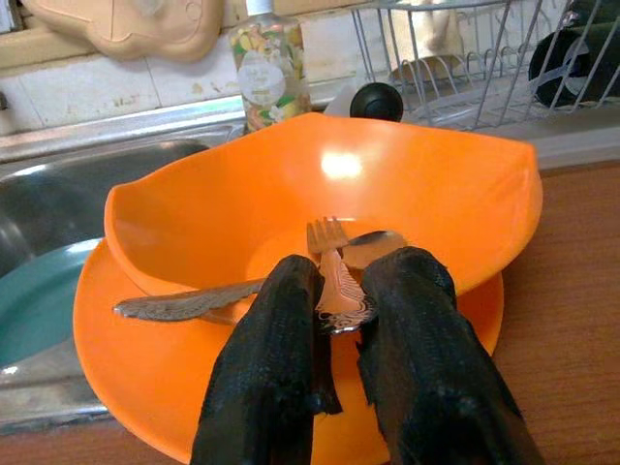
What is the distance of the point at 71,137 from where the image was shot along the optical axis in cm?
57.8

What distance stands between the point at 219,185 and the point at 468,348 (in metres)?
0.203

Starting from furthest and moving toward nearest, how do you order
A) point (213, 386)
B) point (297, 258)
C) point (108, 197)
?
point (108, 197) > point (297, 258) > point (213, 386)

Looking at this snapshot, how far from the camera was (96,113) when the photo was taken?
589 mm

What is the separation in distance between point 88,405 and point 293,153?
0.180 m

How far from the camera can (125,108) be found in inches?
22.99

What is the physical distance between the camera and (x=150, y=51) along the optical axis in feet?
1.750

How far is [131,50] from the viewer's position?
532 mm

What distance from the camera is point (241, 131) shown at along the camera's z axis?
0.488 meters

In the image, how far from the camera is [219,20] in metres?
0.524

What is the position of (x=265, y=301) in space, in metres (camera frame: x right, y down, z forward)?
(-0.008, 0.014, 0.076)

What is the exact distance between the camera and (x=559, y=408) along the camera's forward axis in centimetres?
14.6

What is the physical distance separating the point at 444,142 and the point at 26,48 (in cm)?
62.2

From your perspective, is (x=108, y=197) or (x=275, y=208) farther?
(x=275, y=208)

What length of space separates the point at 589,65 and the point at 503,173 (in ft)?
0.745

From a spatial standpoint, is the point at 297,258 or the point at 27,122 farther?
the point at 27,122

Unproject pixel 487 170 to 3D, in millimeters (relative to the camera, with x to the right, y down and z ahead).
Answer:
(89, -28, 192)
